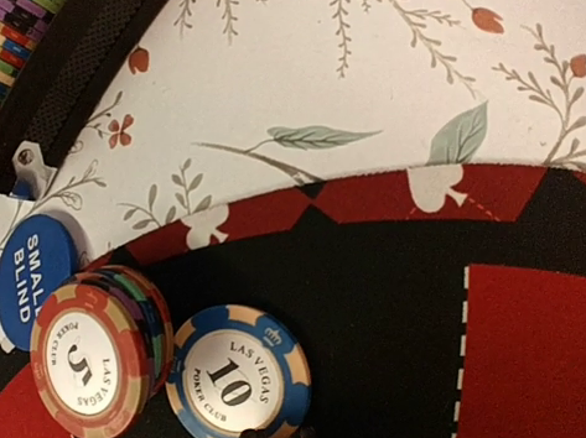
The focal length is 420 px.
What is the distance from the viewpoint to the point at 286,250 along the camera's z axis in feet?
0.339

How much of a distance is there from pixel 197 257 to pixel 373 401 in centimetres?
5.8

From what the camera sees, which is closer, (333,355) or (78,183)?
(333,355)

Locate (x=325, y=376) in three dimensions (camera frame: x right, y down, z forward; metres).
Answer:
(0.008, 0.037, 0.095)

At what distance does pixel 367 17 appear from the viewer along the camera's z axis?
0.355 feet

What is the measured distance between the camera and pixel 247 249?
0.106 meters

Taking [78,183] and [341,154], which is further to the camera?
[78,183]

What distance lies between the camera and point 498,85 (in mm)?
95

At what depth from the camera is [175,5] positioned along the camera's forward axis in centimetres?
13.2

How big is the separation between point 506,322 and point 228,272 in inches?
2.71

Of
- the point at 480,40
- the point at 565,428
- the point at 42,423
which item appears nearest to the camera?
the point at 565,428

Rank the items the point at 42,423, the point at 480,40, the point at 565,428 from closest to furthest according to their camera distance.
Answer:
the point at 565,428 → the point at 480,40 → the point at 42,423

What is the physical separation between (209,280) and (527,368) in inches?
3.20

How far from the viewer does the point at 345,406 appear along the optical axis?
0.304 ft

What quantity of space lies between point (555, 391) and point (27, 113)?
164 mm

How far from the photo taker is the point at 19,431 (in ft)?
0.408

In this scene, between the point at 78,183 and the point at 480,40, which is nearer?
the point at 480,40

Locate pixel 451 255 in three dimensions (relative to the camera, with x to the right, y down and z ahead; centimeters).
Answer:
(3.6, 0.8, 9.1)

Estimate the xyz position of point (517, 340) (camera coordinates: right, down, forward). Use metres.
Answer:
(0.051, 0.027, 0.083)

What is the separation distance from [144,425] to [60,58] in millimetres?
115

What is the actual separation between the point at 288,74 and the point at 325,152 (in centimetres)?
2.6

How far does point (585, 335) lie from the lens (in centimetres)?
7.8

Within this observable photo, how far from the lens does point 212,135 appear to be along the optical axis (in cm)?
11.7
